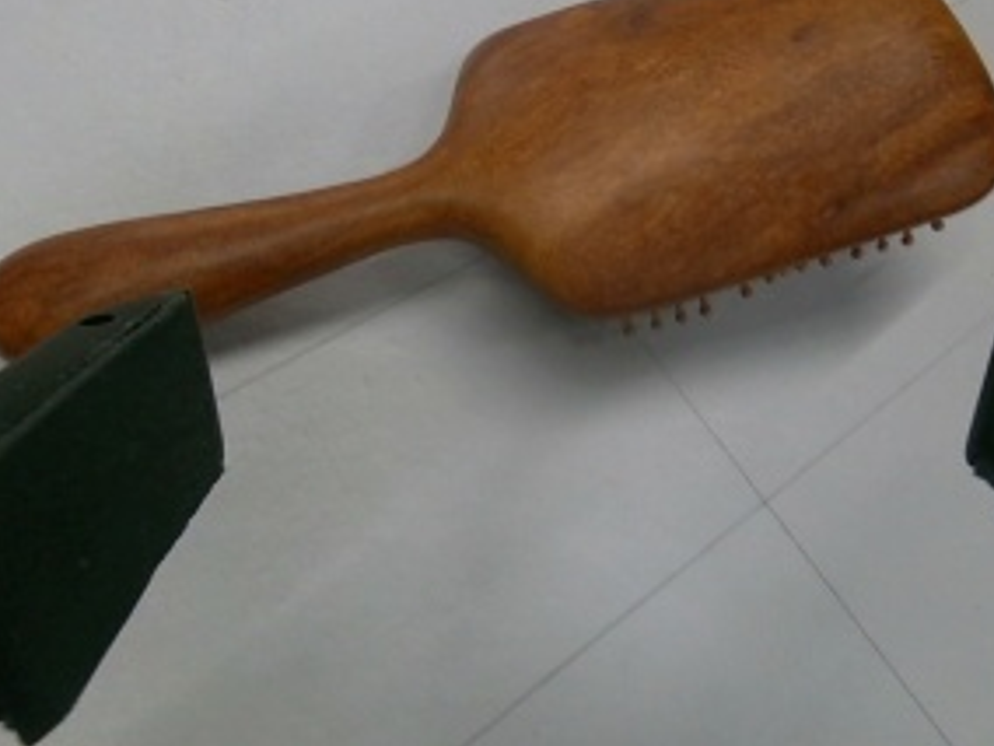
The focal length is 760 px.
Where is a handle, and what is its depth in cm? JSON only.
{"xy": [239, 253], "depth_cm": 16.4}
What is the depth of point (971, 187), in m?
0.177
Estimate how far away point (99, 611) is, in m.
0.069
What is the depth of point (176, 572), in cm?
15.9
